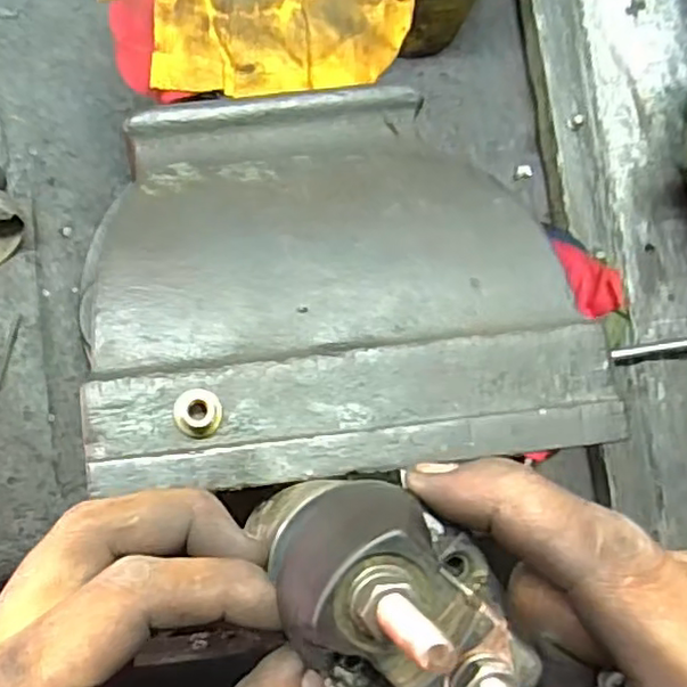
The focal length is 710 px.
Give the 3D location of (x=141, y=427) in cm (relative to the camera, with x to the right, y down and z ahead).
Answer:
(-7.5, 3.1, 24.7)

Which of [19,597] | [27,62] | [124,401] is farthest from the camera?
[27,62]

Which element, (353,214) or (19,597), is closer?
(19,597)

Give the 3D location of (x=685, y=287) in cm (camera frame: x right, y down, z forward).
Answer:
(23.5, -3.4, 58.7)

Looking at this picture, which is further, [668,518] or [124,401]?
[668,518]

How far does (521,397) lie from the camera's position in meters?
0.280

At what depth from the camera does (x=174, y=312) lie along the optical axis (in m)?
0.268

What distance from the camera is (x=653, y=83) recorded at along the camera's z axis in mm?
607

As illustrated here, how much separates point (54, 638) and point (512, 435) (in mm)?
176

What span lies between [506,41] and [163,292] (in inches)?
17.97

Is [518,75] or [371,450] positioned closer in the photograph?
[371,450]

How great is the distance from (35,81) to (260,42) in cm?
24.5

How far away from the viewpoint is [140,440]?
245 mm

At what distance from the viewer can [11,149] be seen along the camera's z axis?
52.0 centimetres

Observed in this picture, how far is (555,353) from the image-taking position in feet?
0.937

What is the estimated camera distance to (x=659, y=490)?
0.561 m

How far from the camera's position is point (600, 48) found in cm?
60.6

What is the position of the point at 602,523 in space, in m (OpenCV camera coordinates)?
(0.052, 0.040, 0.164)

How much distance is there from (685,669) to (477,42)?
55.7cm

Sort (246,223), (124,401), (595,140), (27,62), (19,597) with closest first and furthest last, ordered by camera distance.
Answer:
(19,597) < (124,401) < (246,223) < (27,62) < (595,140)

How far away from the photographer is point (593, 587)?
0.159m

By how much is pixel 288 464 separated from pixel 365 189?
5.10 inches

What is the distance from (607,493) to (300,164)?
1.184ft
